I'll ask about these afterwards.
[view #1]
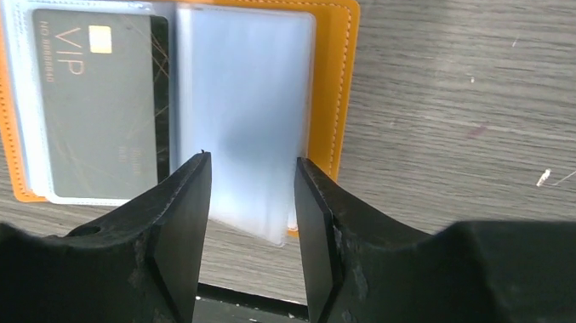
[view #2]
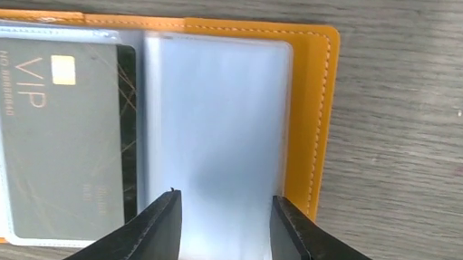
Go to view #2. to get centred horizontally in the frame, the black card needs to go right.
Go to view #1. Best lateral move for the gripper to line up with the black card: left.
